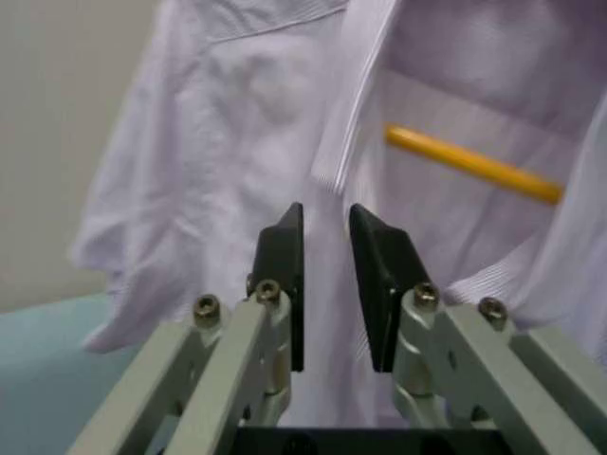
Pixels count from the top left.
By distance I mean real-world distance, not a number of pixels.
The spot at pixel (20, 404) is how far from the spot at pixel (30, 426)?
3.2 centimeters
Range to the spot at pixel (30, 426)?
45.5 centimeters
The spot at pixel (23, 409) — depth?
44.6 centimeters
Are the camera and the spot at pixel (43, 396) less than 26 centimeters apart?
Nope
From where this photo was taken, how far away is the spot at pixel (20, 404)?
44.3 centimeters
